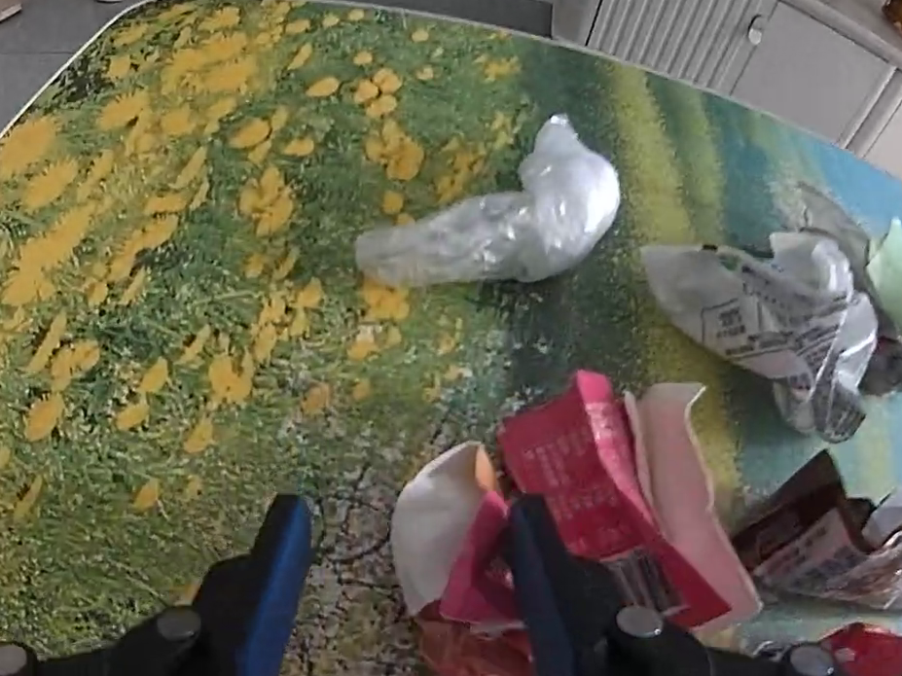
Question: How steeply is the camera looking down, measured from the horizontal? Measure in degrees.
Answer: 56

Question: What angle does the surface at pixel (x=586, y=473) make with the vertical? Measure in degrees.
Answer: 38

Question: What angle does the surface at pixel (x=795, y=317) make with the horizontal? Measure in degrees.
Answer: 30

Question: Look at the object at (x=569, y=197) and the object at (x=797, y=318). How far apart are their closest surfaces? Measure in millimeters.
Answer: 14

